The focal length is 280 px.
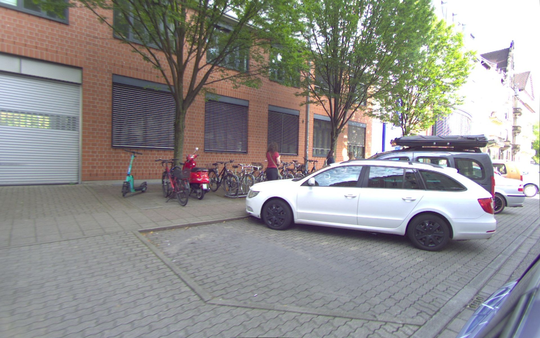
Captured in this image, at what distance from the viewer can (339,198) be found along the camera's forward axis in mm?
5263

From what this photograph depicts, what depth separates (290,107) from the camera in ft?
51.0

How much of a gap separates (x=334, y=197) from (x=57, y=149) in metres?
8.99

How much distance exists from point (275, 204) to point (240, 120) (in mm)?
10000

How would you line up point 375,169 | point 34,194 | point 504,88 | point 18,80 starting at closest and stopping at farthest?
1. point 375,169
2. point 34,194
3. point 18,80
4. point 504,88

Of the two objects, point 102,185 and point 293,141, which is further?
point 293,141

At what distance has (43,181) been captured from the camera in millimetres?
8880

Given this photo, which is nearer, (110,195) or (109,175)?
(110,195)

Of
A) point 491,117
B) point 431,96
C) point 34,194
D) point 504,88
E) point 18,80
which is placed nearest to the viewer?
point 34,194

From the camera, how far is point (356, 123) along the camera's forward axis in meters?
19.8

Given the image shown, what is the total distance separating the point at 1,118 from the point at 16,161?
1.25m

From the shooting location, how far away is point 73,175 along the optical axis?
30.7 ft

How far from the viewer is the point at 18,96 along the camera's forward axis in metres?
8.40

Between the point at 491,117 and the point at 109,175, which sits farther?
the point at 491,117

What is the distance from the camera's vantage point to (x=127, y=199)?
7.37m

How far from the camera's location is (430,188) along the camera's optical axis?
15.9 feet

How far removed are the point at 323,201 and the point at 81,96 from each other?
8784 millimetres

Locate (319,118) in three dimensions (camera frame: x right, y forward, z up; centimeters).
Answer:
(326, 1730, 283)

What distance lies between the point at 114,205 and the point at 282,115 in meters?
10.4

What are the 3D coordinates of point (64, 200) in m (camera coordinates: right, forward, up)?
(-4.95, 6.86, -0.82)

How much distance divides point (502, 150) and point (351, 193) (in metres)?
59.6

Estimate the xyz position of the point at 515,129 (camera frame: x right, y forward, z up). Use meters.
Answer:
(50.26, 56.36, 7.02)

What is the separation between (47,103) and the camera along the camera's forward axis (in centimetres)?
887
